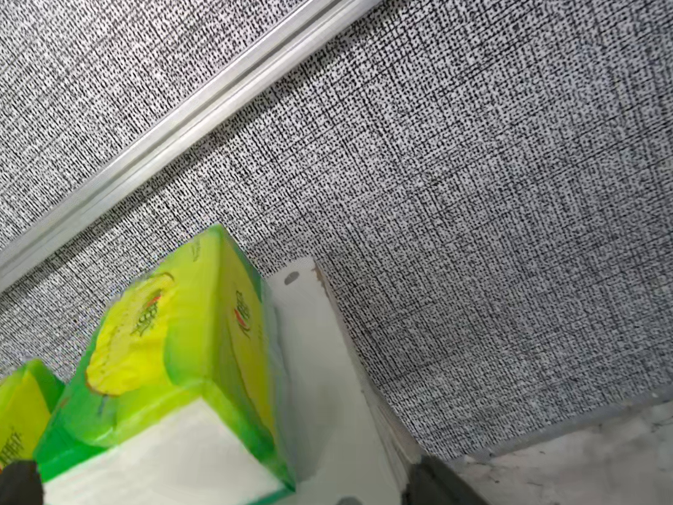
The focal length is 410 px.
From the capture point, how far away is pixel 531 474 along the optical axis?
49.9 centimetres

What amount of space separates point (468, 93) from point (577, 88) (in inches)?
3.28

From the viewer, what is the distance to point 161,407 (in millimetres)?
130

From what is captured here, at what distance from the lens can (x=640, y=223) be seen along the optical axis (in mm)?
465

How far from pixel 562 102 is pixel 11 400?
0.467 m

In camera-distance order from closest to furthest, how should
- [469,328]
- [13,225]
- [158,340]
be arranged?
[158,340]
[13,225]
[469,328]

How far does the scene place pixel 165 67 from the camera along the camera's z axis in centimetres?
33.1

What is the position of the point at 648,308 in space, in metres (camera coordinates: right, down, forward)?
(0.288, 0.051, 0.503)

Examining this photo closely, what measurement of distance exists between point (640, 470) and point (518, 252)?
209mm

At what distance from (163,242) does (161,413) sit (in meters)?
0.302

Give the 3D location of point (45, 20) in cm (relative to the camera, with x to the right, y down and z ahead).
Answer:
(-24.4, -18.6, 29.8)

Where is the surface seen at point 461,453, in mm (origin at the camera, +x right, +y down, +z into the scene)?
(137, 224, 552)

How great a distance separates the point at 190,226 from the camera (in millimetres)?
397

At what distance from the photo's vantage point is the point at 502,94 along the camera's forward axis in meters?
0.388

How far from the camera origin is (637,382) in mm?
532

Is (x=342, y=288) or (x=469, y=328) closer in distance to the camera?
(x=342, y=288)

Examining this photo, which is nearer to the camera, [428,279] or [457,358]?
[428,279]

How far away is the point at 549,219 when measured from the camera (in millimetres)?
451

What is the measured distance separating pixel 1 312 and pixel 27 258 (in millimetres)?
133

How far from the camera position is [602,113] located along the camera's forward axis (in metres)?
0.410

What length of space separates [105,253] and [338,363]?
31.5 cm

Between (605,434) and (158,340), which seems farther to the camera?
(605,434)

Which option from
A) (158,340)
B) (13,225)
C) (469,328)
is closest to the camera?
(158,340)
